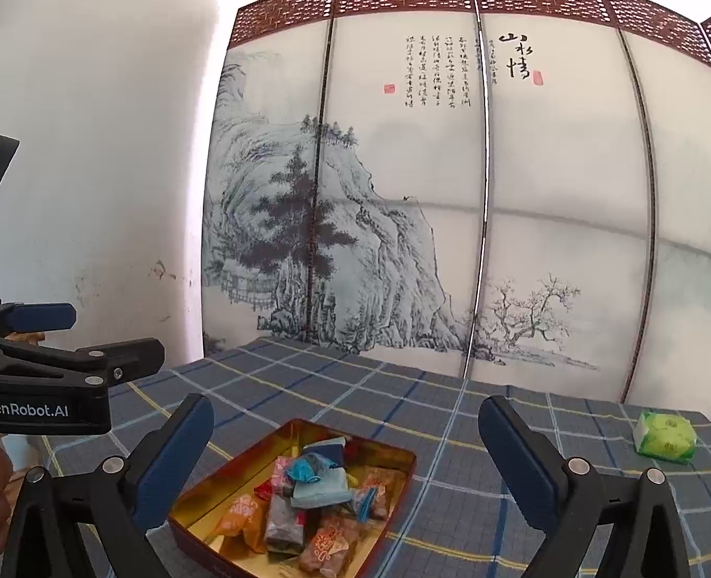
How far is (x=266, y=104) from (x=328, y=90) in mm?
238

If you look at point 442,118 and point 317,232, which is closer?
point 442,118

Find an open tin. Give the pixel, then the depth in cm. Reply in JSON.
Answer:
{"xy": [218, 558], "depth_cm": 16.8}

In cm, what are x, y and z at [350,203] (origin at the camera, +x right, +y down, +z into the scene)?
(-1.4, -24.9, 91.4)

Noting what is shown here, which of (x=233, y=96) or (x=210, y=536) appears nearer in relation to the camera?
(x=210, y=536)

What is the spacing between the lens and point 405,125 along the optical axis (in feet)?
2.736

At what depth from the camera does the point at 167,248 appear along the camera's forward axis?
1.080 metres

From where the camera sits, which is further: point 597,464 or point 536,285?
point 536,285

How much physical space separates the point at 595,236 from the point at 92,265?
58.68 inches

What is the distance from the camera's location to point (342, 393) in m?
0.609

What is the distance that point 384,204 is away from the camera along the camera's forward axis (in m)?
0.882

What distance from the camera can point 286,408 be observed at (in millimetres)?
526

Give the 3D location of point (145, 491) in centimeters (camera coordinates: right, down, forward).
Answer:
(-5.3, 5.1, 5.7)

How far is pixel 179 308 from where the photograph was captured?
1166 millimetres

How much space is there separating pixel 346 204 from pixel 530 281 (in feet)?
1.831

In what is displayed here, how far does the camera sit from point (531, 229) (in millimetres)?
742

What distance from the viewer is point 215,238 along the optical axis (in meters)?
1.106

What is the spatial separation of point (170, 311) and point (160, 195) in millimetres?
454
